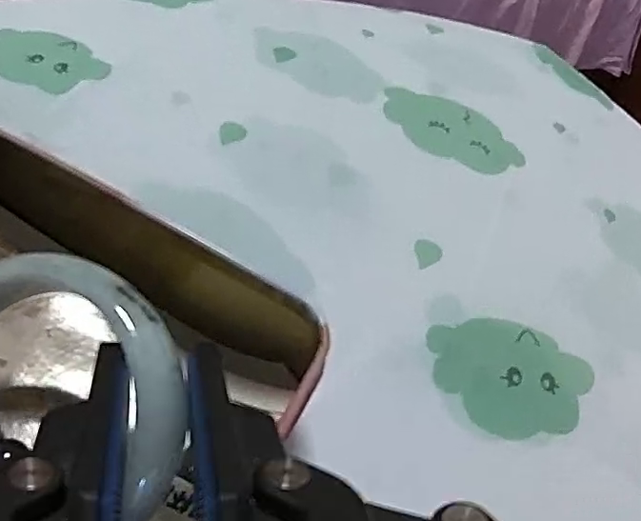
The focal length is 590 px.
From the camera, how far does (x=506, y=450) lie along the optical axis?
17.5 centimetres

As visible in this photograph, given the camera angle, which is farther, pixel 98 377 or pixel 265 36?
pixel 265 36

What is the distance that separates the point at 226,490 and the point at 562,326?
0.167m

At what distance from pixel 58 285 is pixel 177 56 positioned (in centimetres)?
16.2

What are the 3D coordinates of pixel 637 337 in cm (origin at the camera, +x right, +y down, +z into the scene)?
(13.4, 3.3, 21.4)

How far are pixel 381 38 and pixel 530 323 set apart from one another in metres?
0.169

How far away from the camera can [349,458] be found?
0.537 ft

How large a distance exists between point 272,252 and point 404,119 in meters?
0.099

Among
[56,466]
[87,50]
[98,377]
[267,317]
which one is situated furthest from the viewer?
[87,50]

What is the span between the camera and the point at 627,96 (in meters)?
1.367

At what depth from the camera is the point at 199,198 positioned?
8.13 inches

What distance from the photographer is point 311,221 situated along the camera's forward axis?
212 millimetres

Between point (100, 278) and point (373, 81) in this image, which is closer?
point (100, 278)

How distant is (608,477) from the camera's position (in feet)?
0.577

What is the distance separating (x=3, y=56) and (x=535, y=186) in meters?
0.248

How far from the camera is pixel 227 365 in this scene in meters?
0.166

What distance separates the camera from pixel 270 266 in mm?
197

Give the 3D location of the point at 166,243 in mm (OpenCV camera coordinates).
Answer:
(-39, -4, 145)

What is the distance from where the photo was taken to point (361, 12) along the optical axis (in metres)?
0.307

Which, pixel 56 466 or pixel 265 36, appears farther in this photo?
pixel 265 36

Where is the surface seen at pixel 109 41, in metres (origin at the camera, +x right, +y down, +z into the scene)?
(-0.096, -0.103, 0.247)

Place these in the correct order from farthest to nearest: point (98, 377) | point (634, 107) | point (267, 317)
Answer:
point (634, 107) → point (267, 317) → point (98, 377)

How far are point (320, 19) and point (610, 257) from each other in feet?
0.615
